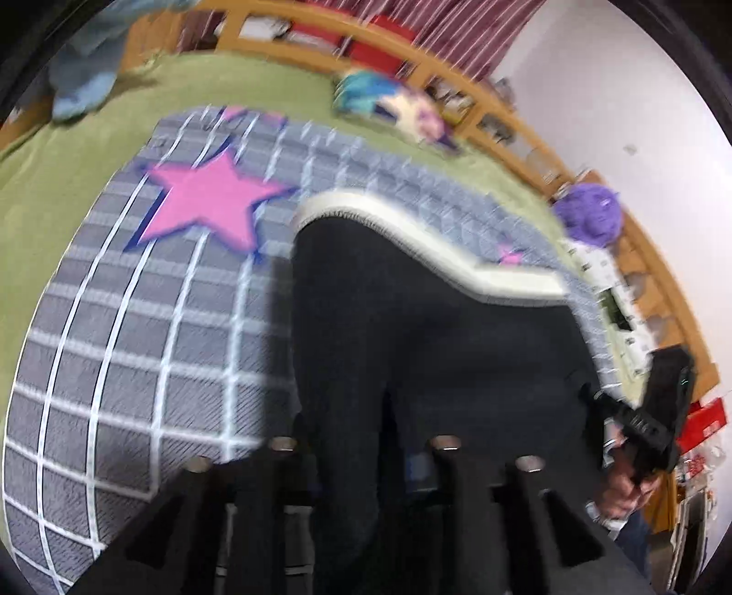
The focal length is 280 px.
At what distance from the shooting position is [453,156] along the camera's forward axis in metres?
0.706

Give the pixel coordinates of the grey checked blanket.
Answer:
[114,366]

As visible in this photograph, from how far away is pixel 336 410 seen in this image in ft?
0.340

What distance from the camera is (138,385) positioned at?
4.75 inches

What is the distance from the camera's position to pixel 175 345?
14.5 cm

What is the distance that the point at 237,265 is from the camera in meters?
0.198

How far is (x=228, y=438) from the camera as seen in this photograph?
133 mm

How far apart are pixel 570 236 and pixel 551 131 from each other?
969 millimetres

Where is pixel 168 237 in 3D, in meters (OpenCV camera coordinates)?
(-0.154, -0.064, 0.179)

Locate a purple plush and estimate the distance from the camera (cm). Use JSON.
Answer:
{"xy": [590, 214], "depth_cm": 95.0}

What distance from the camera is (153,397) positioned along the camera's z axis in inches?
4.82

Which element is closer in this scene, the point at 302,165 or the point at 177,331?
the point at 177,331

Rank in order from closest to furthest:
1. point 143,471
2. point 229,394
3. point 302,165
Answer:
point 143,471 → point 229,394 → point 302,165

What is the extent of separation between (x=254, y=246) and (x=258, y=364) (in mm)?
102

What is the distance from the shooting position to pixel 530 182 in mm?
1108

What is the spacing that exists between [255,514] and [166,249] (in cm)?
20.2

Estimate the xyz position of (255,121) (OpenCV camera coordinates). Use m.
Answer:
(-0.153, -0.285, 0.313)

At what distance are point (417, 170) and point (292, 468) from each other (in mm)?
523

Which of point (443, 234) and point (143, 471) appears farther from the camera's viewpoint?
point (443, 234)
